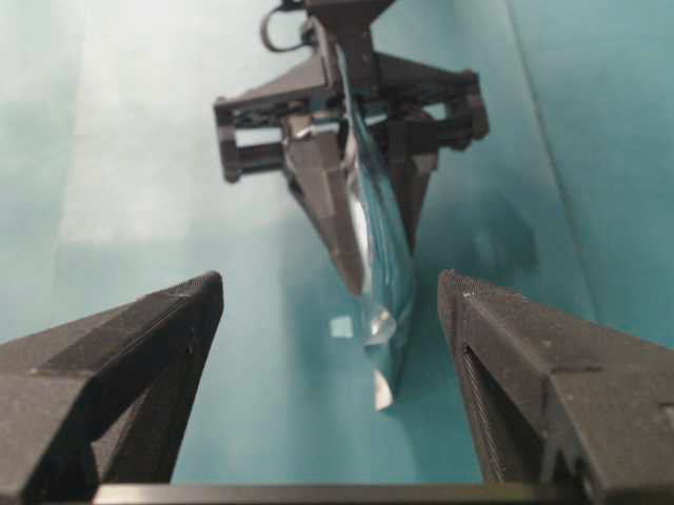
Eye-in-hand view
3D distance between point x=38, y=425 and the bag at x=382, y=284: 224 millimeters.
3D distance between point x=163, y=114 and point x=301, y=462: 286 millimeters.
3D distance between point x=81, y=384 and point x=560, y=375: 63 millimeters.
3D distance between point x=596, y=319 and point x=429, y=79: 180 millimeters.
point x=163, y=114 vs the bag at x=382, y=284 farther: Point x=163, y=114.
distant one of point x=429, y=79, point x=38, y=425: Point x=429, y=79.
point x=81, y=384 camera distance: 91 millimeters.
